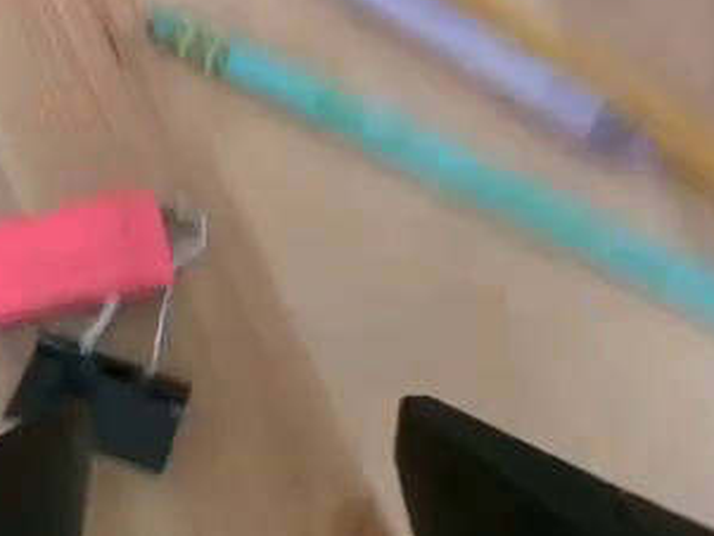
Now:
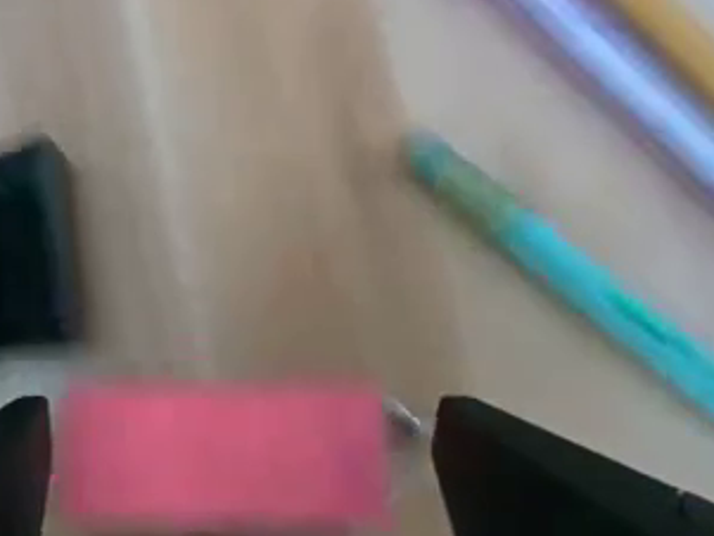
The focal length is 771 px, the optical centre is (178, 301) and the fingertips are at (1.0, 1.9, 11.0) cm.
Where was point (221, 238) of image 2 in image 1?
[21, 113]
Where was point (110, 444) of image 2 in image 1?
out of view
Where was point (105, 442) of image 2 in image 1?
out of view
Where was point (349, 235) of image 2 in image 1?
[119, 94]
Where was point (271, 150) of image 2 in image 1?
[49, 44]
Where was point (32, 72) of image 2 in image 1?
out of view
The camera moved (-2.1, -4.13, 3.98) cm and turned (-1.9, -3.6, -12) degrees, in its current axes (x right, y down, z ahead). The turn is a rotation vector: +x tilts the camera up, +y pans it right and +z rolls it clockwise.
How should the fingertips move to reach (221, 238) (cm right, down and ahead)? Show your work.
In image 1: (21, 113)
Lens distortion: small
With the camera's turn undone = (21, 113) rotated by (1.9, 3.6, 12) degrees = (114, 64)
Disparity in y = 64 − 238 = -174 px
Pixels from centre = 64 − 301 = -237 px
Depth = (focal length × move down − pixels from centre × move ahead) / disparity = (771 × (-4.13) − (-237) × 3.98) / (-174) = (-3184.23 − (-943.26)) / (-174) = -2240.97 / (-174) = 12.9 cm
Right of the camera = (x − centre x) × depth / focal length = (221 − 178) × 12.9 / 771 = 0.7 cm
Down from the camera = (y − centre y) × depth / focal length = (238 − 301) × 12.9 / 771 = -1.1 cm
From the fingertips = (right, down, depth) − fingertips = (0.7, -1.1, 12.9) − (1.0, 1.9, 11.0) = (-0.3, -3.0, 1.9) cm
Between the fingers? no
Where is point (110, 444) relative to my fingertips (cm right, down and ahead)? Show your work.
In image 1: out of view, so can't triangulate
Depth by eye ≈ 11.7 cm
Right of the camera = (x − centre x) × depth / focal length = (110 − 178) × 11.7 / 771 = -1.0 cm
Down from the camera = (y − centre y) × depth / focal length = (444 − 301) × 11.7 / 771 = 2.2 cm
From the fingertips = (right, down, depth) − fingertips = (-1.0, 2.2, 11.7) − (1.0, 1.9, 11.0) = (-2.0, 0.3, 0.7) cm
Between the fingers? maybe
